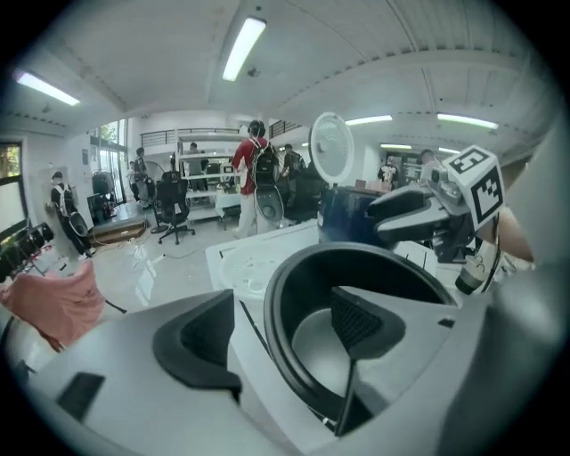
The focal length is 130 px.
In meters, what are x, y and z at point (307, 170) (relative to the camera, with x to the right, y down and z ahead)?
(0.417, -0.949, 2.227)

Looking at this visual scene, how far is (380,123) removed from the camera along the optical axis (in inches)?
118.18

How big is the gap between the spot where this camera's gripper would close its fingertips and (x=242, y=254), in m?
0.347

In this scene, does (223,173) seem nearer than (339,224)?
No

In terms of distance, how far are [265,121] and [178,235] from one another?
11.563ft

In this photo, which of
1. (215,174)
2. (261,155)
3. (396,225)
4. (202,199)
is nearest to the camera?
(396,225)

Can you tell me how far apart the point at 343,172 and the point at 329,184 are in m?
0.118

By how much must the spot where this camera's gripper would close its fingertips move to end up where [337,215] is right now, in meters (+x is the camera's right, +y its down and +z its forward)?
(0.149, -0.082, 0.262)

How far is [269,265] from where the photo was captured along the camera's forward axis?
0.397 metres

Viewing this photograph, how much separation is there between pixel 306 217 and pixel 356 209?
1722mm

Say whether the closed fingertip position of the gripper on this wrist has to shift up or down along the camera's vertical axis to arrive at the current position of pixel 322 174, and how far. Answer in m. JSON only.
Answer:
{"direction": "up", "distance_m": 0.237}

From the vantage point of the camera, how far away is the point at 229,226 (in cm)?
261.2

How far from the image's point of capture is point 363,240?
33.6cm

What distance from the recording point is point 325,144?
431 millimetres

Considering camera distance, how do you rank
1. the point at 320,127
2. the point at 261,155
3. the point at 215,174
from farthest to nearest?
the point at 215,174 → the point at 261,155 → the point at 320,127

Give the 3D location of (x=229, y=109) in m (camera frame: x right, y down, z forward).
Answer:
(-1.377, -2.910, 2.635)

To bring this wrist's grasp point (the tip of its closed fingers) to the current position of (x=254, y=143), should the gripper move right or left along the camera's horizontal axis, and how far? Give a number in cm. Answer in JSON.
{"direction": "left", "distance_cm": 34.1}

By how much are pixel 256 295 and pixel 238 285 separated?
68 mm

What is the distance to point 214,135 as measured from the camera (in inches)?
90.69

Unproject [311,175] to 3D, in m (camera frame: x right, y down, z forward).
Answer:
(0.475, -0.864, 2.217)

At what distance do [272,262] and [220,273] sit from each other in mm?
158

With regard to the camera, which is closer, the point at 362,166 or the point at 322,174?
the point at 322,174

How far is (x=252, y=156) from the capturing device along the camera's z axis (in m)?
1.408

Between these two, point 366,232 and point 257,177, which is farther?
point 257,177

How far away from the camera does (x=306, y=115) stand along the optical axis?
3.403 metres

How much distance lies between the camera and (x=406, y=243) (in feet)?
1.800

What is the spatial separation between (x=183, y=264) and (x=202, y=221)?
1559mm
